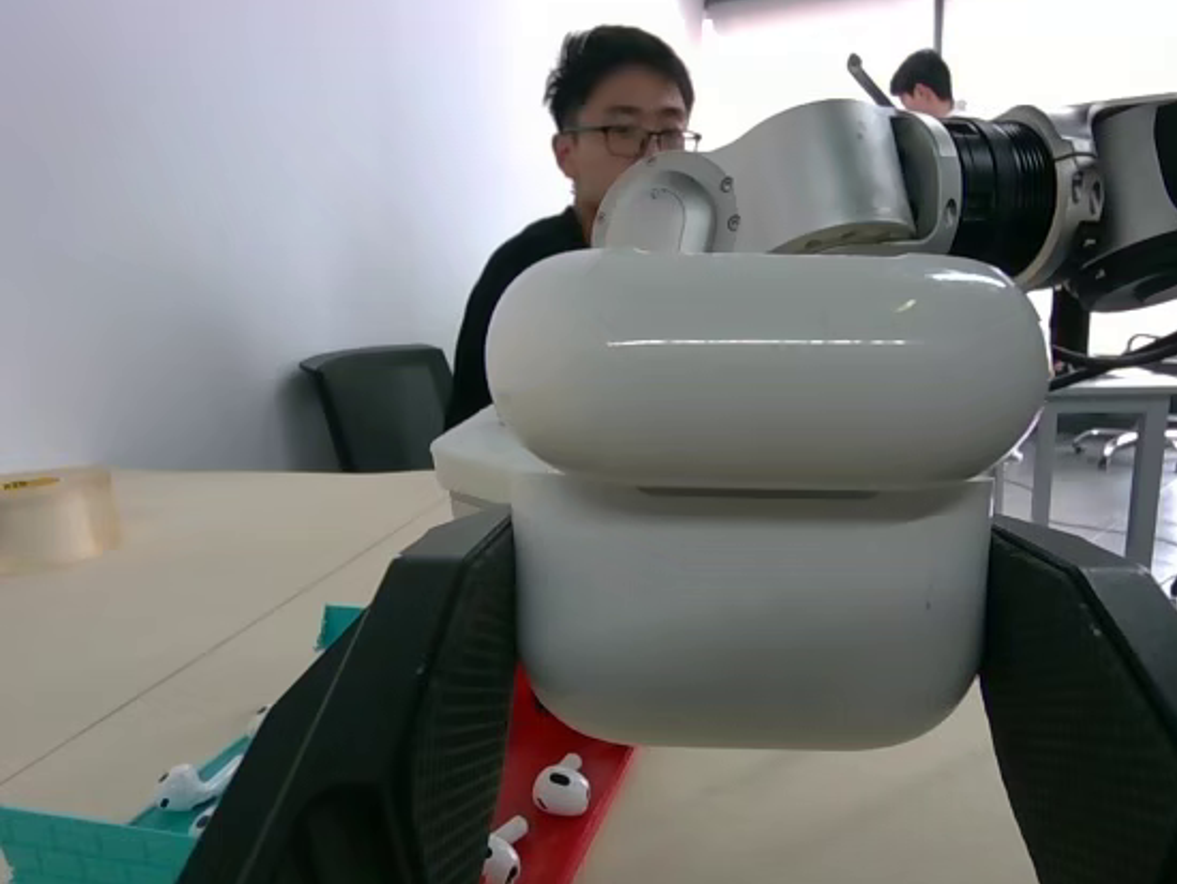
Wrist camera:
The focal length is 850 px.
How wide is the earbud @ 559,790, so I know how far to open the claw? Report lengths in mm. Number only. 19
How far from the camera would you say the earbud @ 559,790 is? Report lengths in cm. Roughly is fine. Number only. 28
